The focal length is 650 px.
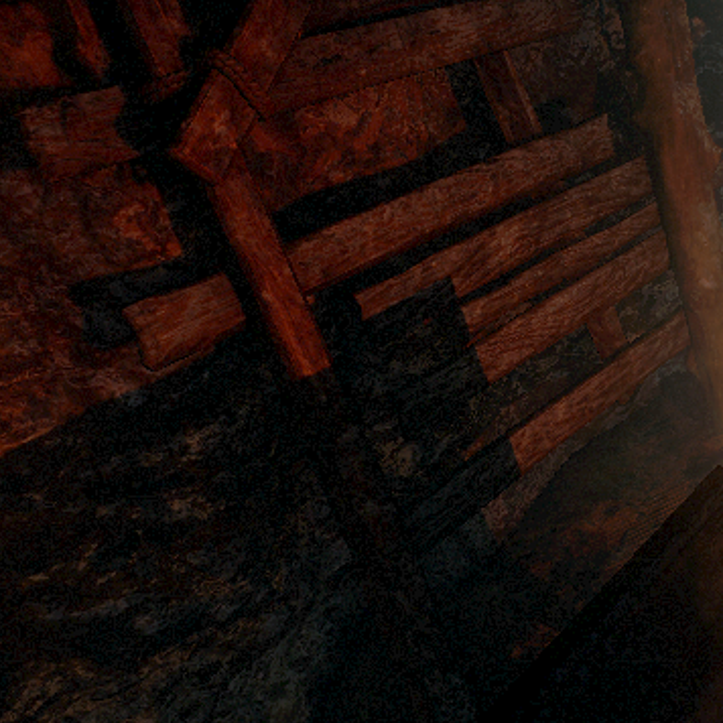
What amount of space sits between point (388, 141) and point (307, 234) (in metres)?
0.82

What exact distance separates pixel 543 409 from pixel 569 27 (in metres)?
2.02

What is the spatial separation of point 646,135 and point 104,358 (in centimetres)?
302

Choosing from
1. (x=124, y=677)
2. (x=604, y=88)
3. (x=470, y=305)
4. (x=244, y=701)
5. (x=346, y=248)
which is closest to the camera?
(x=346, y=248)

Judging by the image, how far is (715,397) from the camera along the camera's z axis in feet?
12.9

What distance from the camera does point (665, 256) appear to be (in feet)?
12.3

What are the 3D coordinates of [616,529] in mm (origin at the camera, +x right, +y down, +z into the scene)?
(1557, 1014, 3842)

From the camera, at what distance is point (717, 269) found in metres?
3.56

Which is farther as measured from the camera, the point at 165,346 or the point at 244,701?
the point at 244,701

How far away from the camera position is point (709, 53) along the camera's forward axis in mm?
4445

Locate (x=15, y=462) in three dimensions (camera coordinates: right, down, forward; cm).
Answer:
(-128, 37, 271)

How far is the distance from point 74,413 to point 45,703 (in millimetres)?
1416

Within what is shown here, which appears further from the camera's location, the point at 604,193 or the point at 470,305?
the point at 604,193

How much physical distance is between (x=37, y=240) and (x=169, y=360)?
26.2 inches

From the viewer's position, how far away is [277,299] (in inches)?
95.7

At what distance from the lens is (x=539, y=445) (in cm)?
338

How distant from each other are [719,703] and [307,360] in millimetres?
1707

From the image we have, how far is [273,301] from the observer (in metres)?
2.43

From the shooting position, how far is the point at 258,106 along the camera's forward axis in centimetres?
212

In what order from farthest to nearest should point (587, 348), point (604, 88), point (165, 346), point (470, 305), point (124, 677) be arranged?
point (587, 348), point (604, 88), point (124, 677), point (470, 305), point (165, 346)

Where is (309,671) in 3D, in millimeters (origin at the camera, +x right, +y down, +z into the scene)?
(-251, 1663, 3728)

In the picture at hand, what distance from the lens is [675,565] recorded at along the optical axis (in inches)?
62.2

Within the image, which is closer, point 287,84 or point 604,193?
point 287,84
